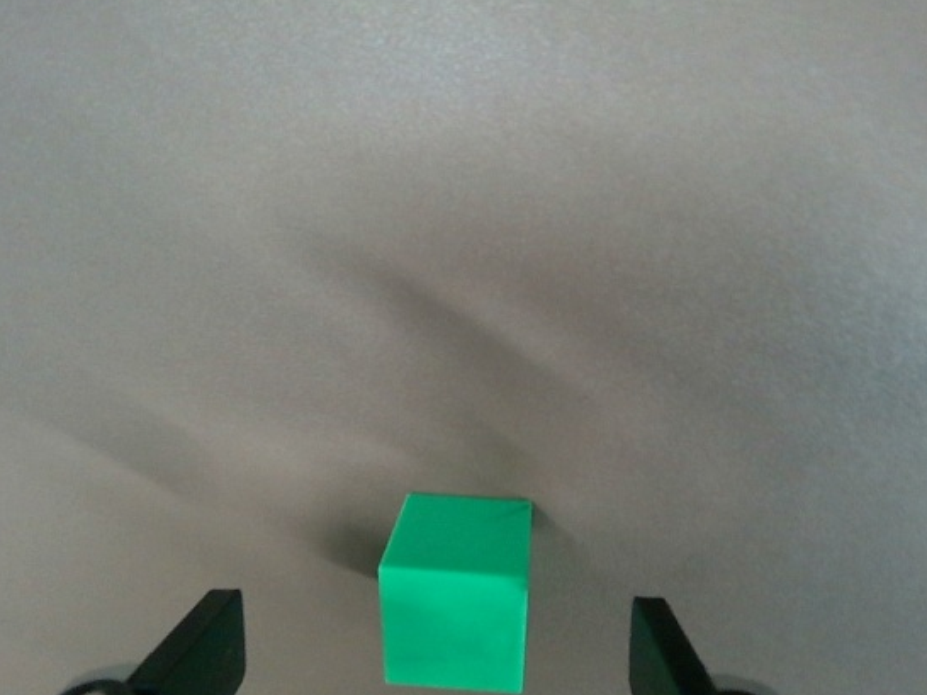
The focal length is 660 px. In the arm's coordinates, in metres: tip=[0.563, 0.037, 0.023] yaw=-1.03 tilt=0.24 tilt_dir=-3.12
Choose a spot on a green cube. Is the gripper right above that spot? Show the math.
Green cube: at (457, 593)
Where the gripper would land: (437, 636)
Error right in the picture ≈ 0.009 m
Error up in the picture ≈ 0.024 m
Picture right, in the arm's axes = (cos(yaw), sin(yaw)) = (cos(-1.03), sin(-1.03)) = (0.515, -0.857)
Picture up, in the arm's axes = (-sin(yaw), cos(yaw)) = (0.857, 0.515)
Move = error right × picture right + error up × picture up = 0.009 × (0.515, -0.857) + 0.024 × (0.857, 0.515) = (0.025, 0.005) m
New position = tip + move = (0.563, 0.037) + (0.025, 0.005) = (0.588, 0.042) m
Length of the move = √(0.025² + 0.005²) = 0.025 m
Lined up (within 0.02 m)? 0.025 ≥ 0.02, so no
